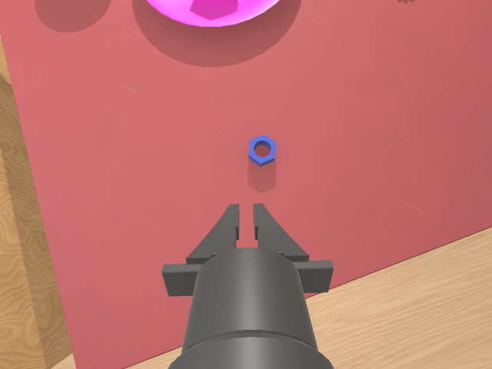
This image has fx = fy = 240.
Q1. distance from fingertips to the nut at pixel <262, 142>? I need it in m. Number only.
A1. 0.125

Q2. Work out how the tool tip must move in its own frame to touch the surface at <432, 71>. I need it in m. Number only. Count right and down and forward as positive.
A2. [0.244, -0.088, 0.179]

Q3. Say the depth of the surface at <402, 234>. I need it in m. Number only.
A3. 0.278

Q4. In the wrist view, how should the gripper be shifted to sit in line with the surface at <378, 141>? I need it in m. Number only. Positive means right and down.
A4. [0.167, -0.013]

Q5. Left or right: which way must the jaws travel to line up with the surface at <402, 234>?
A5. right

